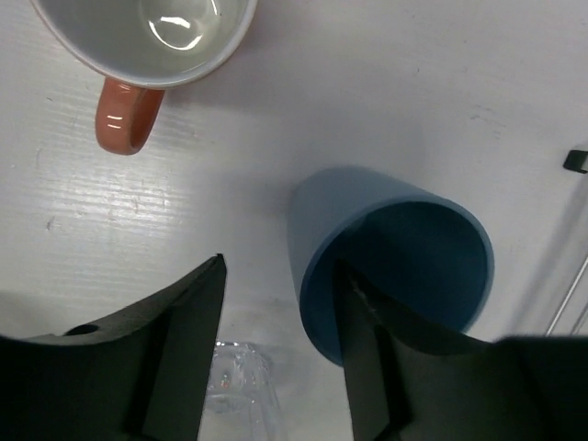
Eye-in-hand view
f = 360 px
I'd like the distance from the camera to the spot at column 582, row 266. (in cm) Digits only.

28.4

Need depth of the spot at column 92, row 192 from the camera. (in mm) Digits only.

205

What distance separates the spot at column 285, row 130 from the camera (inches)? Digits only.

8.3

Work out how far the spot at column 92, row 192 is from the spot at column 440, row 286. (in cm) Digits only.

19.3

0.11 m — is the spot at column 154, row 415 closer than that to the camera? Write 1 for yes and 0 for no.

1

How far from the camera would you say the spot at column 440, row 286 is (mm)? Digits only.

163

